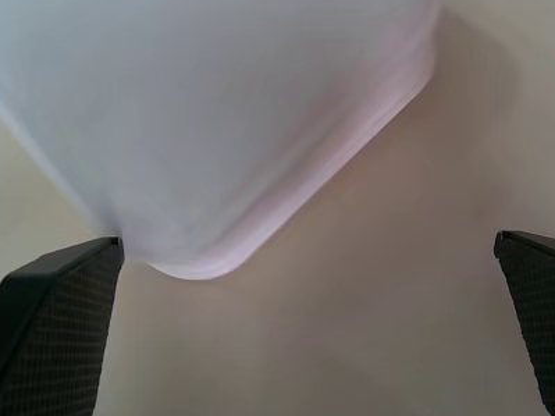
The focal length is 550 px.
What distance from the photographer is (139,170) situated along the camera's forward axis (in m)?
0.098

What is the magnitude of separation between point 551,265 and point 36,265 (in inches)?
3.03

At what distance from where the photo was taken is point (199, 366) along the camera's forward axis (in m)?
0.107

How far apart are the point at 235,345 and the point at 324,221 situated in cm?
3.1

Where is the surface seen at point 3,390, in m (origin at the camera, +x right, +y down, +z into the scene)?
(-0.029, 0.019, 0.058)

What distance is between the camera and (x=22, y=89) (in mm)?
109

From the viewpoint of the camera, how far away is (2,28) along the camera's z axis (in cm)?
11.7

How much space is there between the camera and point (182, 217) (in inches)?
3.79

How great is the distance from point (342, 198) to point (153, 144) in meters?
0.042

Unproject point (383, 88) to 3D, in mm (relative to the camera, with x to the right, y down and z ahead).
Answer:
(21, -23, 107)

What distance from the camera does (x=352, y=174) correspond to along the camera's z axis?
4.66 inches

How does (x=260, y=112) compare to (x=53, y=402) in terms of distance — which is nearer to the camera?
(x=53, y=402)

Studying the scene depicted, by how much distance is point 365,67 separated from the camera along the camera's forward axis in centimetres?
10.4

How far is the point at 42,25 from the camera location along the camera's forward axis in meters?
0.115

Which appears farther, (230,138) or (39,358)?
(230,138)

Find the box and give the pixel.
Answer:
(210, 78)
